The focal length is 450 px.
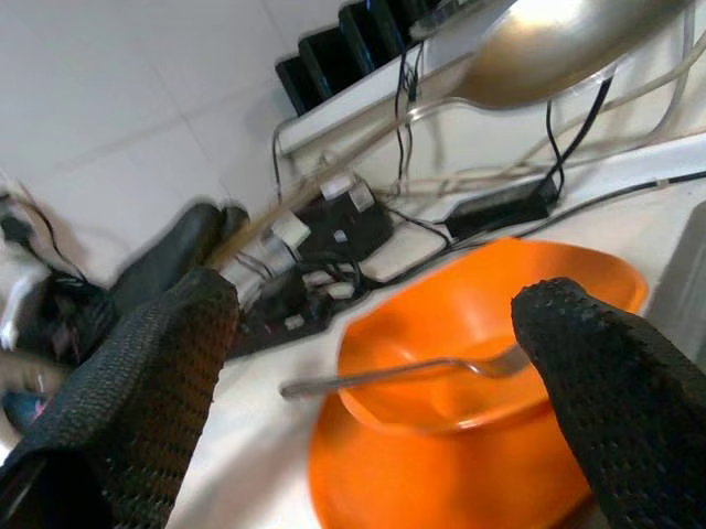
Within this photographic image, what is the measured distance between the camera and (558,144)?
19.05 inches

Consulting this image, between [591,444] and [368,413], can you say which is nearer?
[591,444]

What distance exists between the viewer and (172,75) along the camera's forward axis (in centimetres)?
77.2

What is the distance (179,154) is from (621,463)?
812mm

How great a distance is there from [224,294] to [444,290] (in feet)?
0.932

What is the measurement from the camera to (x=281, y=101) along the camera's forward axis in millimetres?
885

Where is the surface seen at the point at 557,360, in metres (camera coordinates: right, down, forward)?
(0.040, 0.020, 0.085)

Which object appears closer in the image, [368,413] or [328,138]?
[368,413]

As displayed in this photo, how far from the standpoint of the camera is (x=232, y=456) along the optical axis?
1.298 feet

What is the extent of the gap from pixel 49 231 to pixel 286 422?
492 millimetres

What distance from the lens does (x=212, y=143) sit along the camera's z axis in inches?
31.58

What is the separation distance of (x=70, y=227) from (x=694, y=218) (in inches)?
30.47

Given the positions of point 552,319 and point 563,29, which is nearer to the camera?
point 552,319

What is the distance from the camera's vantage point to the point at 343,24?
68.9 centimetres

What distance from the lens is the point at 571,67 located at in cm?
16.1

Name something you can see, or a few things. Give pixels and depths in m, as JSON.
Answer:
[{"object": "fork", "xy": [386, 374], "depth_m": 0.285}]

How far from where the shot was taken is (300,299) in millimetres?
556

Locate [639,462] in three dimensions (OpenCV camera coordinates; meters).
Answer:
(0.042, 0.030, 0.064)
